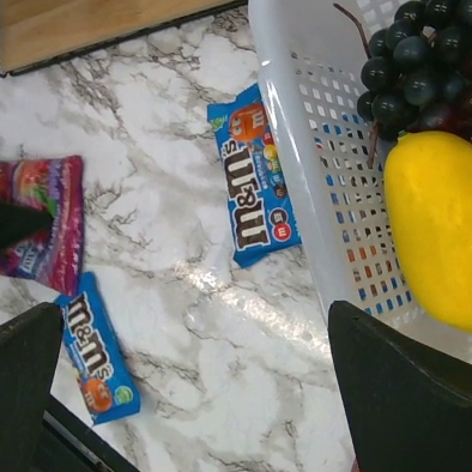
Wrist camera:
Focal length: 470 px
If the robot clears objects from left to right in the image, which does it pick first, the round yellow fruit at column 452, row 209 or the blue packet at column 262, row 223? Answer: the blue packet
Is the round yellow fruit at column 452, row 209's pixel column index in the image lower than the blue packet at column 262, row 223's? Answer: no
